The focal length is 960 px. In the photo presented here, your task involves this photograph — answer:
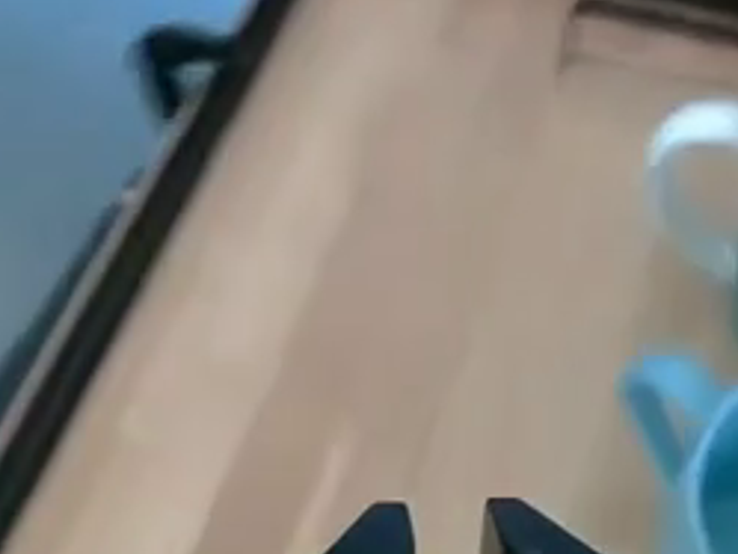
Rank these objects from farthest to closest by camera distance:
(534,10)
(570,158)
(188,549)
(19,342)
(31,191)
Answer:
(31,191)
(19,342)
(534,10)
(570,158)
(188,549)

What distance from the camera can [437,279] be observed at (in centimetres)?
57.7

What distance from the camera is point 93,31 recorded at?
1.856m

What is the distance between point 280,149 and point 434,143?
0.100 meters

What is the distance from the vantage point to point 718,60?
646mm

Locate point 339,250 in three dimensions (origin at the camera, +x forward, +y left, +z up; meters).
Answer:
(0.593, 0.019, 0.015)

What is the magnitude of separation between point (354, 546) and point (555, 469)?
0.444 meters

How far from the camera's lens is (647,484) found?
0.503 metres

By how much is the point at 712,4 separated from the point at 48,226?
1.245 m

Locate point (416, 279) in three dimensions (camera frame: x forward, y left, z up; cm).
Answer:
(57.8, -2.8, -0.3)

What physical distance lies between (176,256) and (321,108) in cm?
14.2

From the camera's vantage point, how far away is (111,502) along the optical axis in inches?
20.41

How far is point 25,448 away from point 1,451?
0.042 ft

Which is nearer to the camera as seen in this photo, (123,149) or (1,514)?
(1,514)

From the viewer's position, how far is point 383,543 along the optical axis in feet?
0.289

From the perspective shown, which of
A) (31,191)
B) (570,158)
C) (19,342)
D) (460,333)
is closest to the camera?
(460,333)

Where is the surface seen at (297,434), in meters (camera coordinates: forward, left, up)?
(0.533, 0.040, -0.089)

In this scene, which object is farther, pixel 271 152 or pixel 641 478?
pixel 271 152

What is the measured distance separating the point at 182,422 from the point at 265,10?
30.0 cm

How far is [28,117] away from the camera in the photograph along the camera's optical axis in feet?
5.784

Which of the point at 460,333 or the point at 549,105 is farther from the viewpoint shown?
the point at 549,105

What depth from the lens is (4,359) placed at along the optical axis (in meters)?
1.509

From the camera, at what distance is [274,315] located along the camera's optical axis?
573mm
